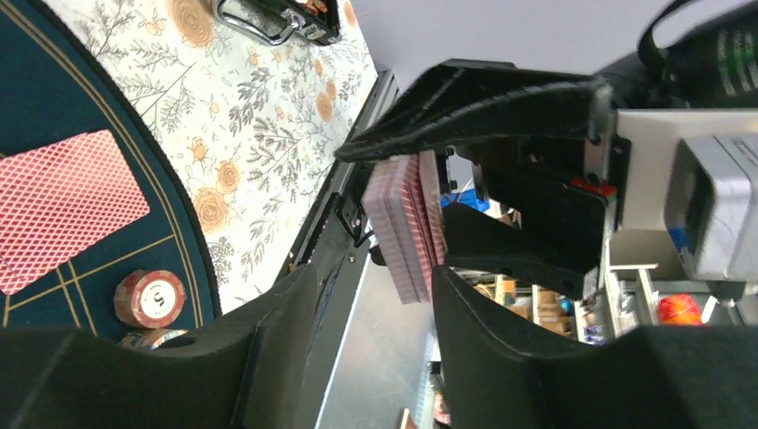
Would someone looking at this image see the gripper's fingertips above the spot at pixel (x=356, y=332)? Yes.
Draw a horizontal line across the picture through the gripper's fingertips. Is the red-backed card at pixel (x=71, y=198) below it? No.
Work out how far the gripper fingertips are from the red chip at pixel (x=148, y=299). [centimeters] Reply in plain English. The gap between the jaw tips and the red chip at pixel (x=148, y=299) is about 19.4 centimetres.
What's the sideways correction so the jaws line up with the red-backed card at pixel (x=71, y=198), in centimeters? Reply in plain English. The lateral shift required before the jaws line up with the red-backed card at pixel (x=71, y=198) is 19.0 centimetres to the left.
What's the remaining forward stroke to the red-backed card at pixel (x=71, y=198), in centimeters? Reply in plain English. Moving straight along its axis, the tool tip reaches the level of the red-backed card at pixel (x=71, y=198) after 8.0 centimetres.
